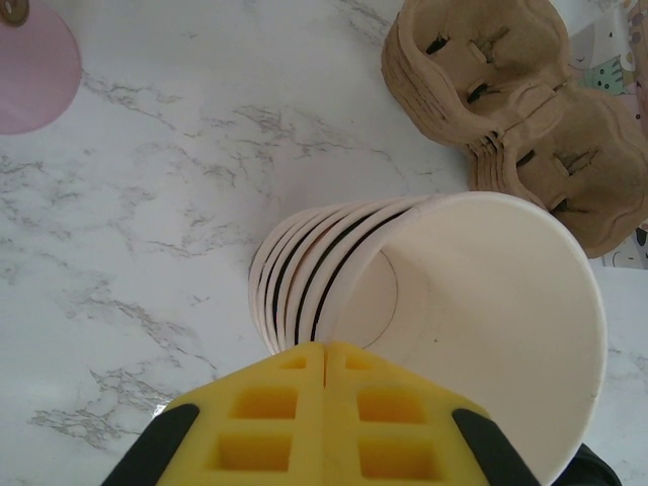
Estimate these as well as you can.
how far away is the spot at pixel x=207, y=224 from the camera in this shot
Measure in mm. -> roughly 314 millimeters
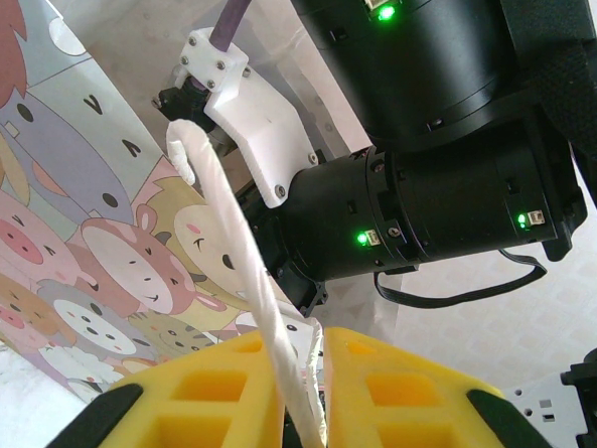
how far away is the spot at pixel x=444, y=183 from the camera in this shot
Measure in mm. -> roughly 139 millimeters
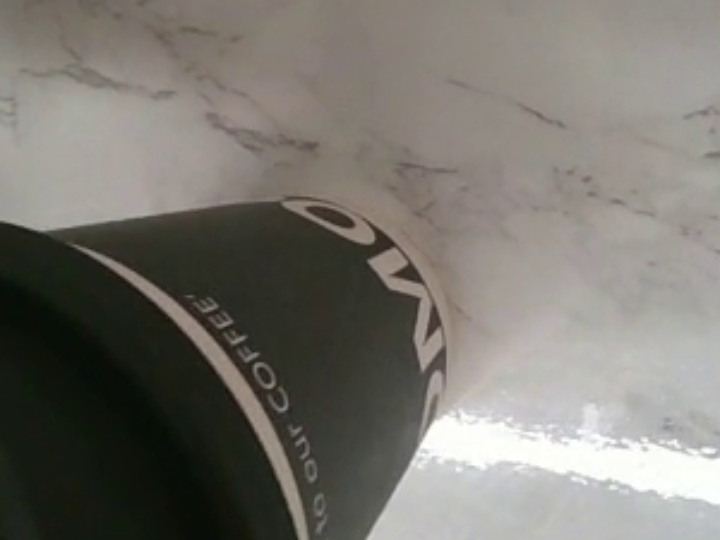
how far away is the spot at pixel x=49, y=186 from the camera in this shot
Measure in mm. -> roughly 245 millimeters
